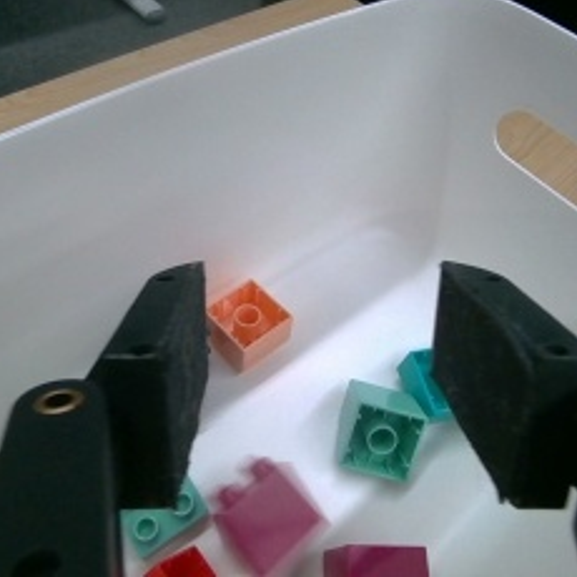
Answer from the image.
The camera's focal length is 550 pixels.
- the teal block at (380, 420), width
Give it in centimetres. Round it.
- 3 cm.
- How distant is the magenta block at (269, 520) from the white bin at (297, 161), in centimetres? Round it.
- 15 cm.
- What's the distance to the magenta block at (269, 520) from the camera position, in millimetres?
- 220 mm.
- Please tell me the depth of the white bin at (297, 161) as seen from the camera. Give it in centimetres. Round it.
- 25 cm.
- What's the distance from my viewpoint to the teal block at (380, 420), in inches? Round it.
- 9 in.
